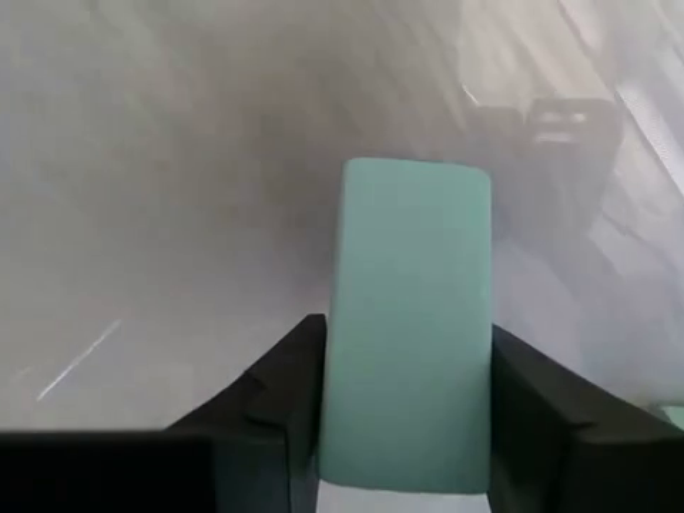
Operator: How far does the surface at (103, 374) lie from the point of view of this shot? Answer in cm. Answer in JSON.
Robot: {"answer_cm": 14.6}
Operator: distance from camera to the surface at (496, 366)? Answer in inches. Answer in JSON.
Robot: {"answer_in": 3.2}
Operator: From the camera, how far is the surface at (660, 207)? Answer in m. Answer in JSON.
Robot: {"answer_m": 0.110}
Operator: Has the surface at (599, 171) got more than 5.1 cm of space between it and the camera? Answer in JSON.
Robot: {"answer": true}
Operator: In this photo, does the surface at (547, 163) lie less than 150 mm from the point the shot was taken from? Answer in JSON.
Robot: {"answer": true}
